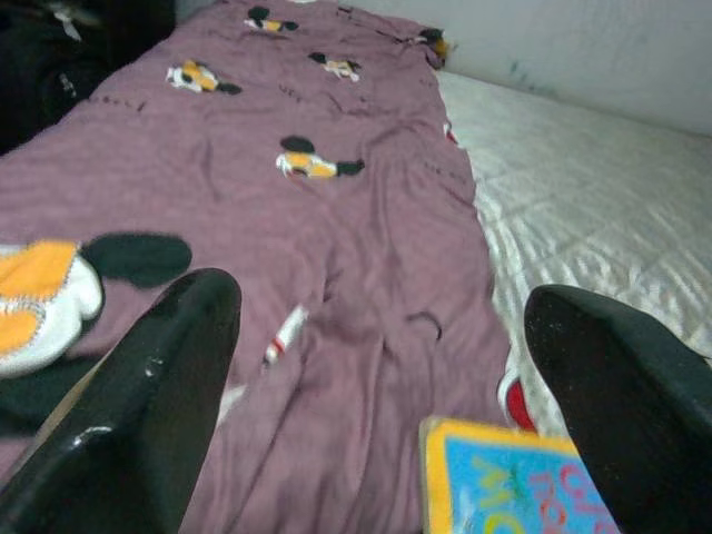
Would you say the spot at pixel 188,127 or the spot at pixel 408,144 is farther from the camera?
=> The spot at pixel 408,144
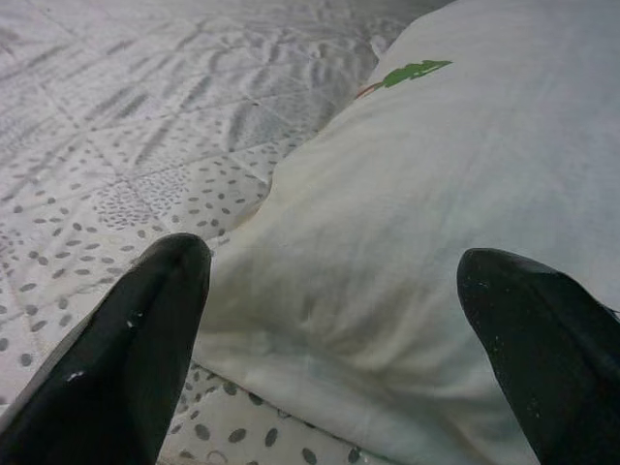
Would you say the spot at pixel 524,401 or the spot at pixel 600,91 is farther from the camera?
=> The spot at pixel 600,91
